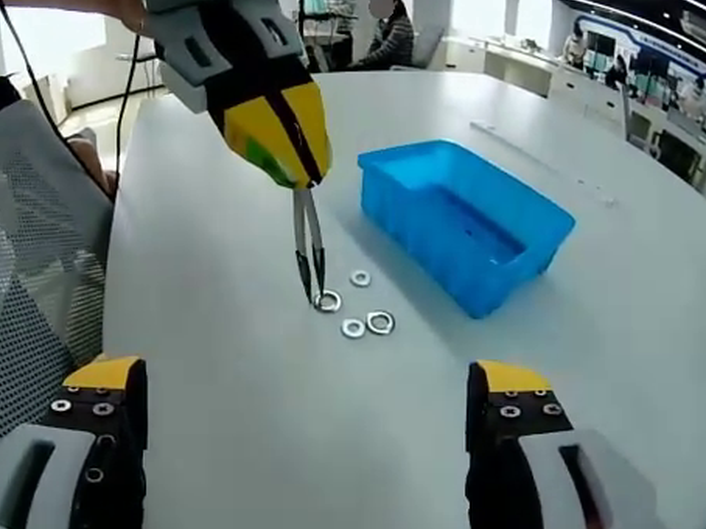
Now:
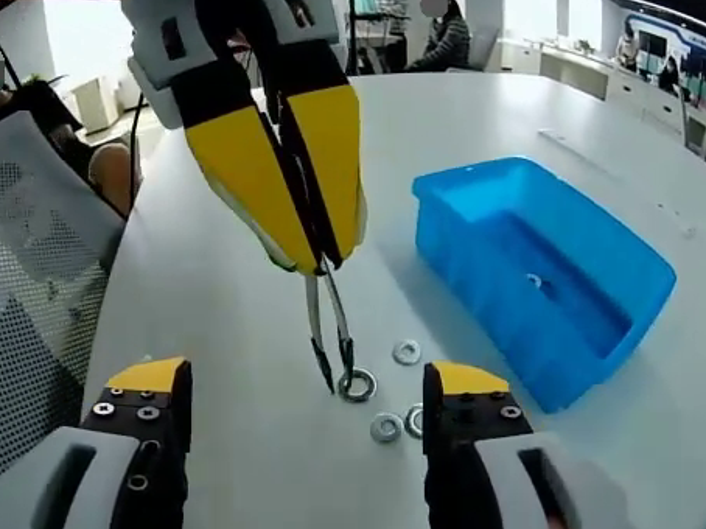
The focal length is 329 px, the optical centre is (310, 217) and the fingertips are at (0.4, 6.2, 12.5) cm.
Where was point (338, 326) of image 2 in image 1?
[313, 243]
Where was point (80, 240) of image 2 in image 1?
[73, 220]
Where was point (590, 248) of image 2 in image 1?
[503, 206]
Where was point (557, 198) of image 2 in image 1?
[475, 170]
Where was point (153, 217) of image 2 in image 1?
[136, 197]
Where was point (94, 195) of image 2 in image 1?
[87, 176]
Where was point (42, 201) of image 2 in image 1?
[41, 182]
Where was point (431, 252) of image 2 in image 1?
[374, 210]
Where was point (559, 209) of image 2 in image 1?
[476, 178]
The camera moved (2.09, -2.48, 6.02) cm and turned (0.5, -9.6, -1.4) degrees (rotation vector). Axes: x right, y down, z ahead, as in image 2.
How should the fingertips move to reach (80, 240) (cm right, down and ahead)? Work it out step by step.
In image 1: (73, 220)
Lens distortion: significant, but it mostly cancels in the depth
Corrected for the turn = (73, 220) rotated by (-0.5, 9.6, 1.4) degrees = (148, 218)
Disparity in x = 148 - 80 = 68 px
Pixels from centre = 148 - 310 = -162 px
Depth = (focal length · move right - pixels from centre · move ahead) / disparity = (329 · 2.09 - (-162) · 6.02) / 68 = (687.61 - (-975.24)) / 68 = 1662.85 / 68 = 24.5 cm
Right of the camera ≈ -21.0 cm
Down from the camera ≈ 2.1 cm
Offset = (right, down, depth) - fingertips = (-21.0, 2.1, 24.5) - (0.4, 6.2, 12.5) = (-21.4, -4.1, 12.0) cm
Would closing now pinch that exact spot? no
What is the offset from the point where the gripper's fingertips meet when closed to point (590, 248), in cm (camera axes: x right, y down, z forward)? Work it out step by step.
In image 1: (503, 206)
Lens distortion: too large to triangulate
Estimated depth ≈ 17.2 cm
Right of the camera ≈ 20.0 cm
Down from the camera ≈ 2.2 cm
Offset = (right, down, depth) - fingertips = (20.0, 2.2, 17.2) - (0.4, 6.2, 12.5) = (19.6, -4.0, 4.7) cm
Would closing now pinch that exact spot? no
